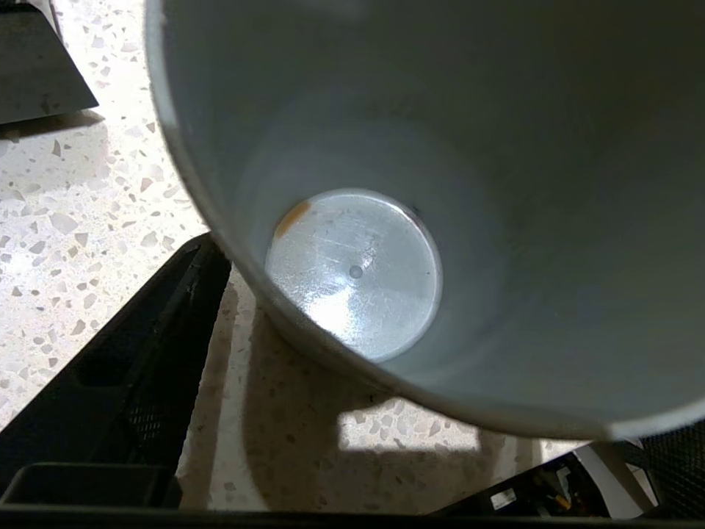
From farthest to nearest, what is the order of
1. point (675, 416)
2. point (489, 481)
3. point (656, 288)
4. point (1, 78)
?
point (489, 481)
point (1, 78)
point (656, 288)
point (675, 416)

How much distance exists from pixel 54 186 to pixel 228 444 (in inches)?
3.71

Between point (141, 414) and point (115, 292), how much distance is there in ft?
0.225

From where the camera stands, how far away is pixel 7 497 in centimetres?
6.6

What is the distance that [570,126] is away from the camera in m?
0.099

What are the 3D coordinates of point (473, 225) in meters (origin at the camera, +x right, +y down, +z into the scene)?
(0.034, -0.011, 0.136)

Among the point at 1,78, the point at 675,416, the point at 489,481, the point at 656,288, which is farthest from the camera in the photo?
the point at 489,481

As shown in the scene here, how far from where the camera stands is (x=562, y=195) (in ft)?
0.343

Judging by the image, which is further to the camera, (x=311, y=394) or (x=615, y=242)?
(x=311, y=394)

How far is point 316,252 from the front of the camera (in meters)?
0.156

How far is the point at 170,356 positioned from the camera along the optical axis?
9.8 cm

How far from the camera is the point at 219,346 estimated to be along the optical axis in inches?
5.71

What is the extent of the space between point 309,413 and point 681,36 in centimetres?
12.5

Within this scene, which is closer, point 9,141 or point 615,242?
point 615,242

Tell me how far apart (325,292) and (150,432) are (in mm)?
74

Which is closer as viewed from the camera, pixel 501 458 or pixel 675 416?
pixel 675 416

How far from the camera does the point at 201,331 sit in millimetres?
115

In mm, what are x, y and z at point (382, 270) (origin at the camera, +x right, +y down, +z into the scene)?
(10, 2, 158)

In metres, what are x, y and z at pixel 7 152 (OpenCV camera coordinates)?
(-0.105, -0.034, 0.148)

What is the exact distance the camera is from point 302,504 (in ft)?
0.451

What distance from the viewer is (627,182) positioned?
0.088 meters

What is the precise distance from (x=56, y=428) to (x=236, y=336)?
7.1cm
